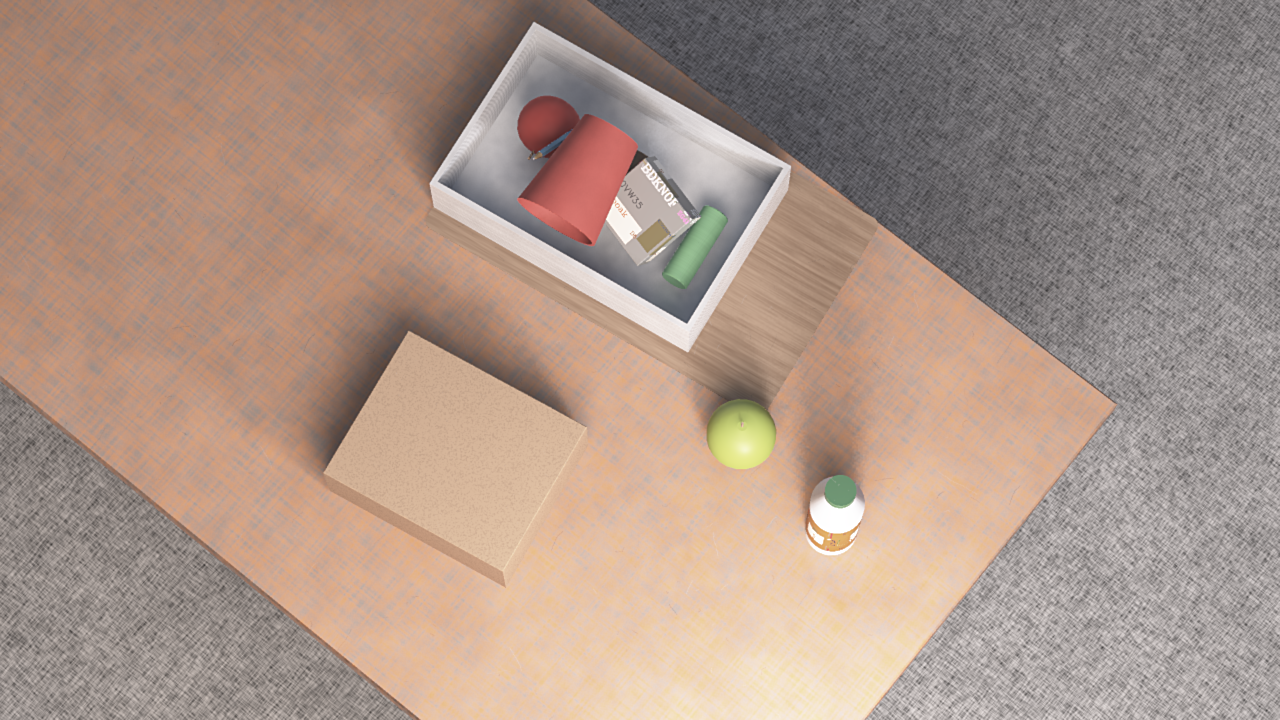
**what is distance of the bottle seen at column 834, row 515 to the camera
Answer in centimeters.**
323cm

**Is it more than 600cm from the camera to the box seen at column 456, row 458?**
no

**Quick one: depth of the cup seen at column 581, row 180 in centimeters?**
332cm

**Is the spot at pixel column 416, row 374 more distant from the camera than 500cm?**
no

